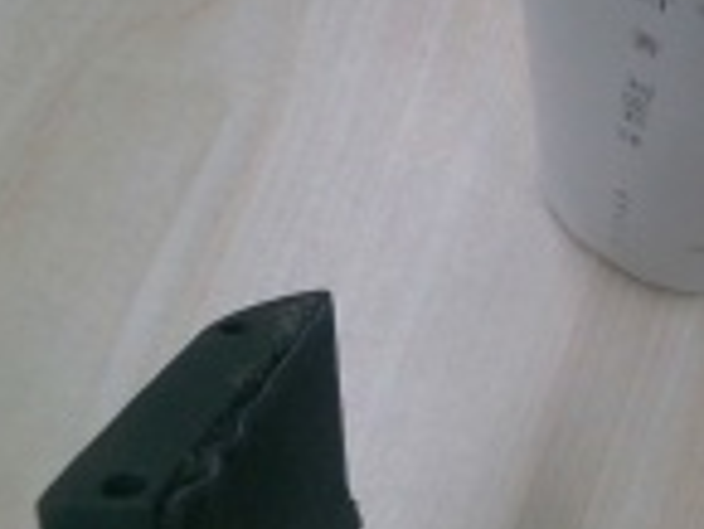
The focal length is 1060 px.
How far away from the viewer does the spot at pixel (182, 80) sit?
Answer:
about 19.8 cm
How far is the spot at pixel (487, 507) from me, looking through this camera?
Answer:
about 16.8 cm
From this vantage point, how far off is the spot at pixel (385, 65)?
Answer:
about 19.2 cm
